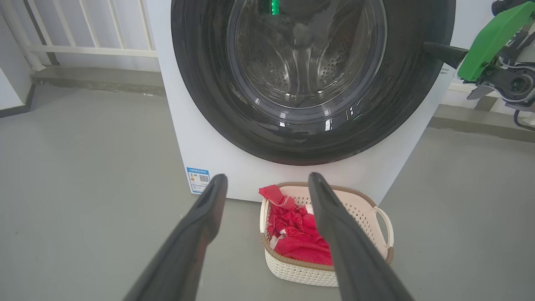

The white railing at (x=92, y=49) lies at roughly 1.281 m from the camera.
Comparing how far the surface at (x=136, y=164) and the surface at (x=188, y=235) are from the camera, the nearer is the surface at (x=188, y=235).
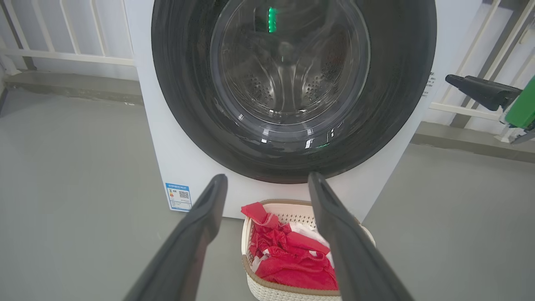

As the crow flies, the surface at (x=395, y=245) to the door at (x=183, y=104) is 0.751 m.
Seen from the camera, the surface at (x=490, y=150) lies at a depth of 1.300 m.
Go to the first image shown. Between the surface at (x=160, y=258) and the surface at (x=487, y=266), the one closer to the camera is the surface at (x=160, y=258).
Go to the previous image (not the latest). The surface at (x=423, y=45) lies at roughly 0.322 m from the camera.
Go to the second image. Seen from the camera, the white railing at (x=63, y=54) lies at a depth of 1.216 m.
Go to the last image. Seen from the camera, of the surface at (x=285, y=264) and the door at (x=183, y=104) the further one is the surface at (x=285, y=264).
